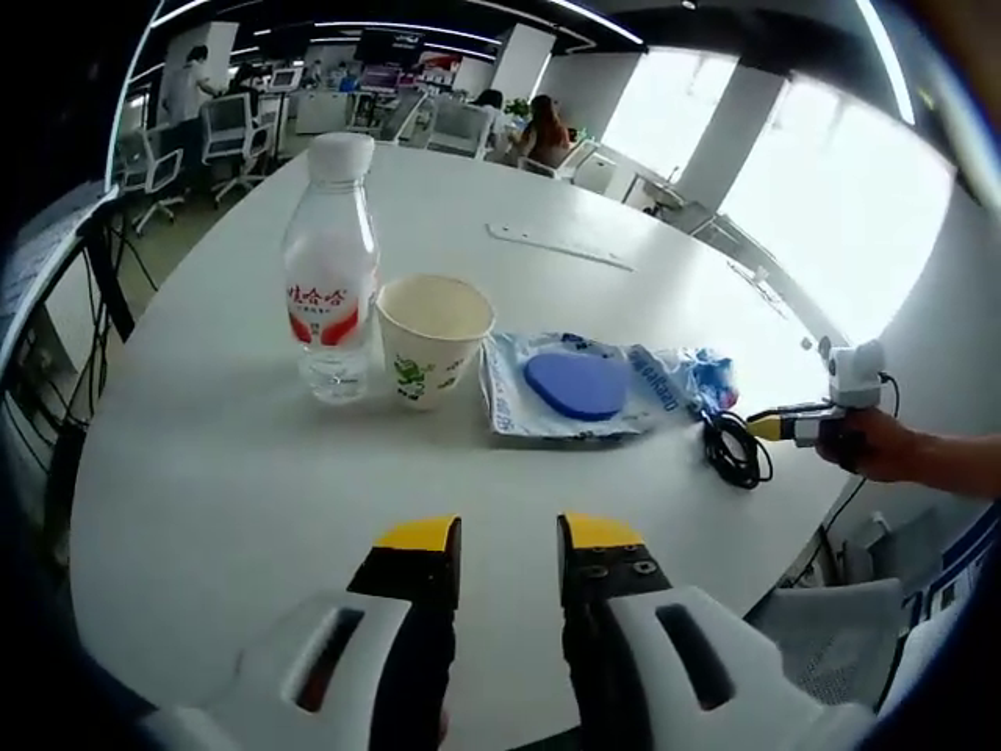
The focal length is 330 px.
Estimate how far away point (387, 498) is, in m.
0.18
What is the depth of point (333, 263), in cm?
13.6
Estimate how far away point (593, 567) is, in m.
0.08
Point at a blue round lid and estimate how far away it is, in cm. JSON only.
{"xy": [582, 387], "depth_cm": 29.0}
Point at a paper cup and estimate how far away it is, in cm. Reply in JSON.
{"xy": [435, 319], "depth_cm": 22.5}
